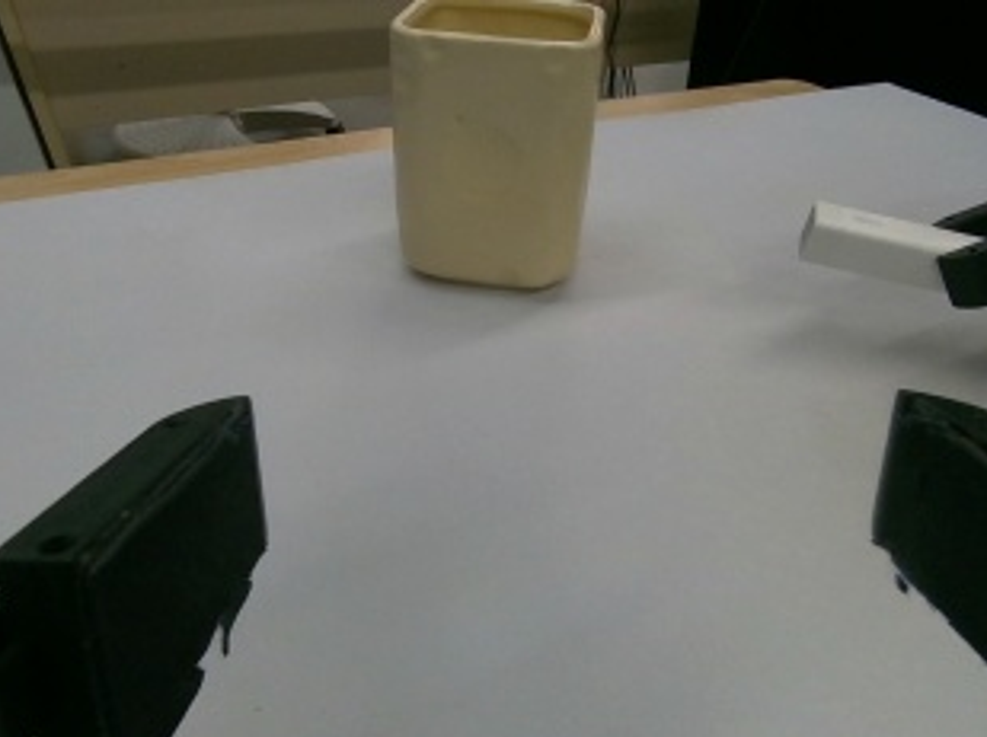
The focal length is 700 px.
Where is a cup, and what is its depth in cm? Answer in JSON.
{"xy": [493, 59], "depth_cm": 25.4}
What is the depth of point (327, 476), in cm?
23.3
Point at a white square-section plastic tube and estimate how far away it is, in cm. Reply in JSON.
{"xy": [867, 244], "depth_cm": 27.4}
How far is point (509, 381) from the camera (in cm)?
27.6
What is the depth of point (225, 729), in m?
0.17
